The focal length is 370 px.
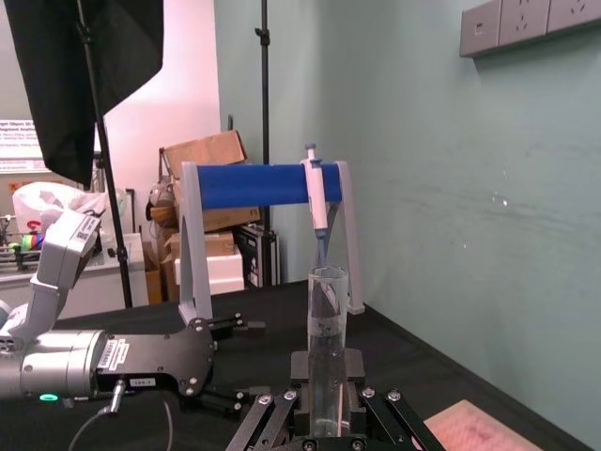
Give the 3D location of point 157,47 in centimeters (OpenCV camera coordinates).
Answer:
(-44.1, -55.2, 110.0)

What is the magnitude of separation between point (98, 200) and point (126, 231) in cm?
101.5

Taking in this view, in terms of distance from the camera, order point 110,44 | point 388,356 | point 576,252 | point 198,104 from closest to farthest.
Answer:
point 388,356, point 576,252, point 110,44, point 198,104

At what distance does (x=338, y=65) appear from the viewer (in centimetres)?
121.6

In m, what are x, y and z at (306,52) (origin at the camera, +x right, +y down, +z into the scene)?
(0.009, -0.677, 1.389)

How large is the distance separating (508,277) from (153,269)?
1892 mm

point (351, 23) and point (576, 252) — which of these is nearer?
point (576, 252)

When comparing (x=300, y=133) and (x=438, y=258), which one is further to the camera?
(x=300, y=133)

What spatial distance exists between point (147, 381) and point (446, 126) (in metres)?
0.802

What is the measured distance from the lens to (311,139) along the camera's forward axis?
1433 millimetres

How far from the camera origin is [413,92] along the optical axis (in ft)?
3.060

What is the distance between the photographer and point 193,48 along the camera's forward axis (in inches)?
94.23

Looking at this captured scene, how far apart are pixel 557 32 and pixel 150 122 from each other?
2.308 m

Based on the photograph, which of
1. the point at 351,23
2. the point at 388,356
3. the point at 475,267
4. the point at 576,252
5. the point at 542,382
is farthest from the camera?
the point at 351,23

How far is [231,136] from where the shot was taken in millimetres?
1771

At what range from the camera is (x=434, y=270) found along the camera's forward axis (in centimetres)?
93.6

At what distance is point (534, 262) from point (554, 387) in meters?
0.240

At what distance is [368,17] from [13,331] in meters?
1.115

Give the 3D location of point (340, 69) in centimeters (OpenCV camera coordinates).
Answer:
(11.9, -52.9, 120.7)

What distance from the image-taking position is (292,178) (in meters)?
0.634

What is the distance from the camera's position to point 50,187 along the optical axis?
4.216 ft

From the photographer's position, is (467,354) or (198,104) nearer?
(467,354)

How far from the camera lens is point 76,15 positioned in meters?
0.963
